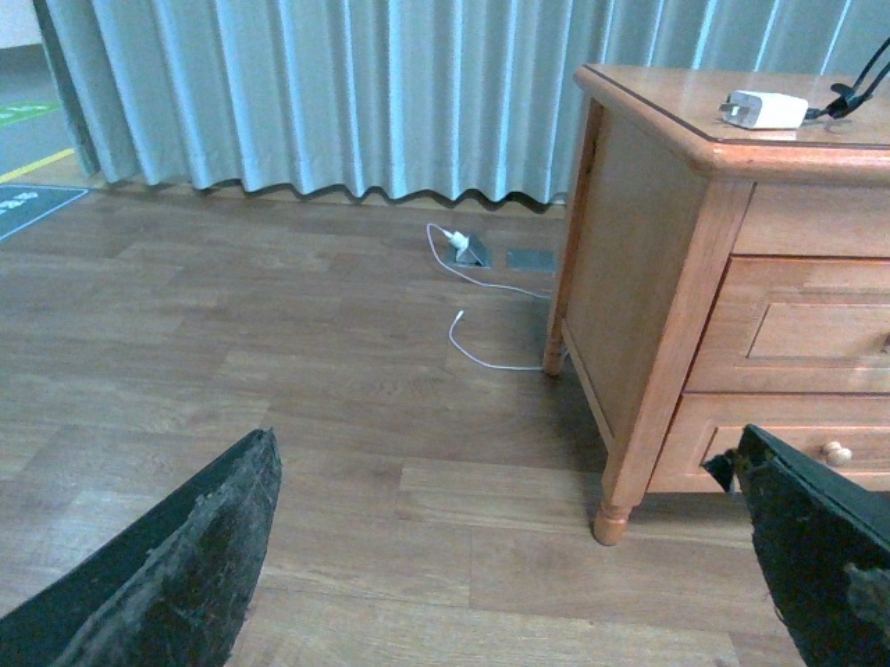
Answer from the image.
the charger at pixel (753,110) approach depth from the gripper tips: 0.384 m
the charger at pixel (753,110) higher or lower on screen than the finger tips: Higher
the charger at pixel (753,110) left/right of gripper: Right
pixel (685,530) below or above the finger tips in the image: Below
